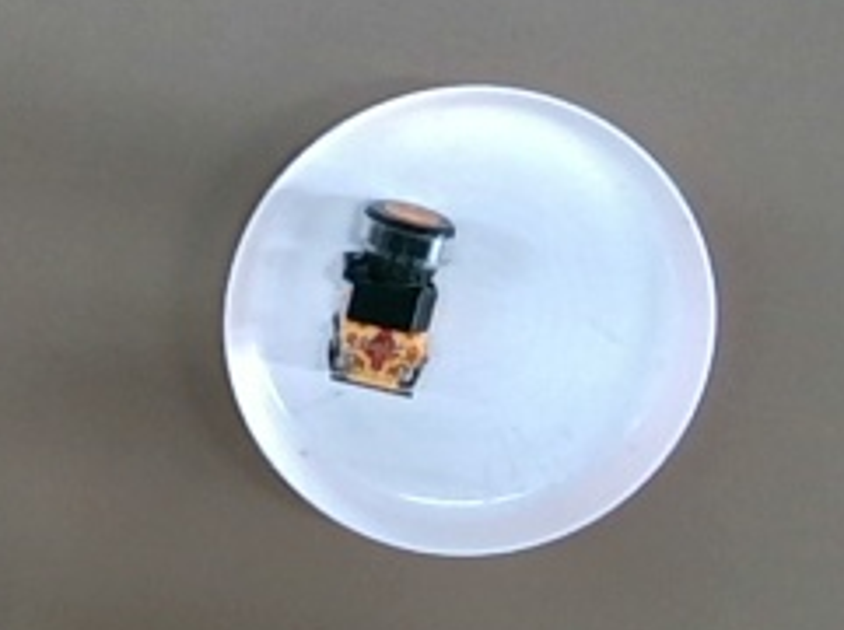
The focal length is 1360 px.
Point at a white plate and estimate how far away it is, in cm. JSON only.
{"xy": [562, 386], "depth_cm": 52.9}
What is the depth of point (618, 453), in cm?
52.9
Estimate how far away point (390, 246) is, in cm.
49.9
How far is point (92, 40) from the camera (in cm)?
51.4
